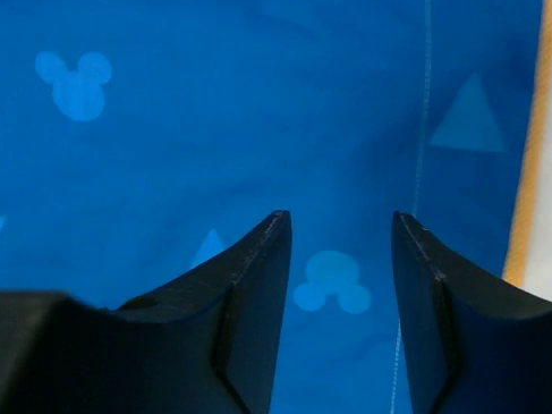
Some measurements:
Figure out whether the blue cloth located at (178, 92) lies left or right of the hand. left
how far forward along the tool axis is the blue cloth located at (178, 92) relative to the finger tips 7.0 cm
